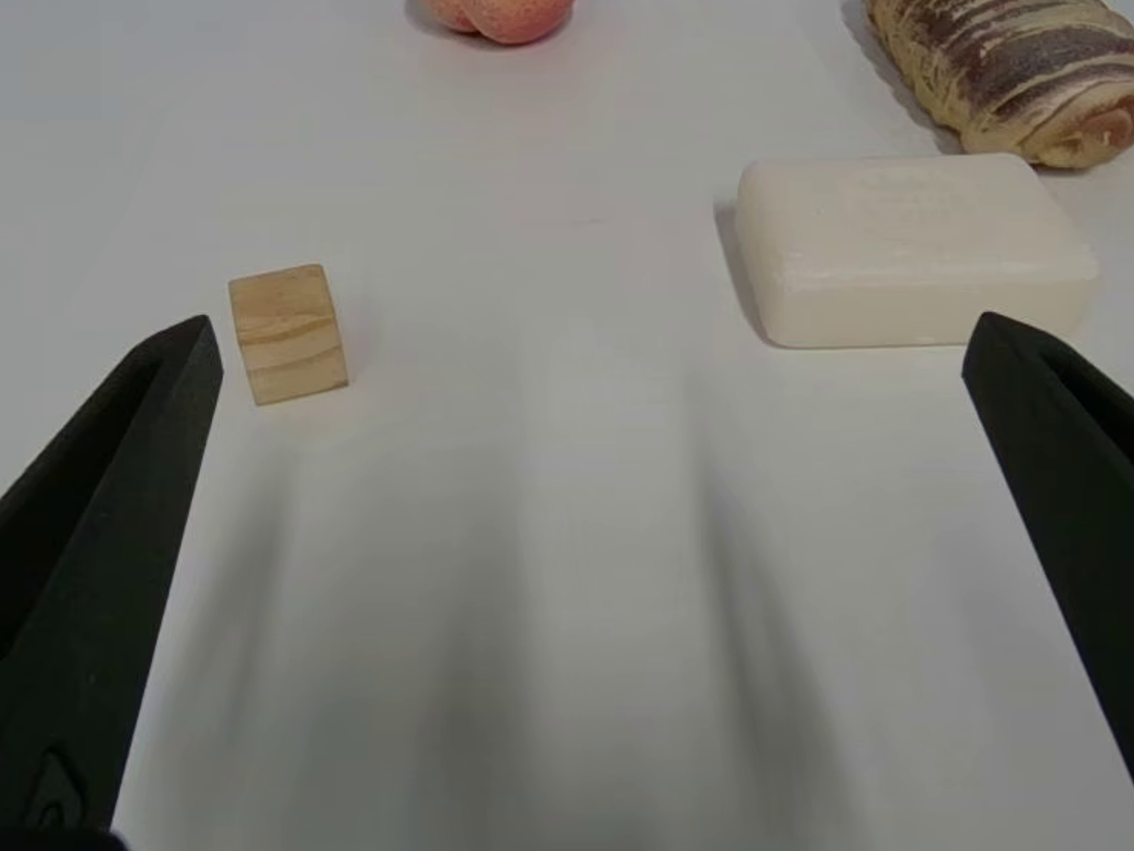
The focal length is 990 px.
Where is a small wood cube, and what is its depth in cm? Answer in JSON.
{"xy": [289, 332], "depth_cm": 24.7}
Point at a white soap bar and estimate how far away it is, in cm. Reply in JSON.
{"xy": [907, 249], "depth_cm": 26.1}
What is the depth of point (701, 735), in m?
0.190
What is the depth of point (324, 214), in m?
0.328
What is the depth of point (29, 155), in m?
0.363
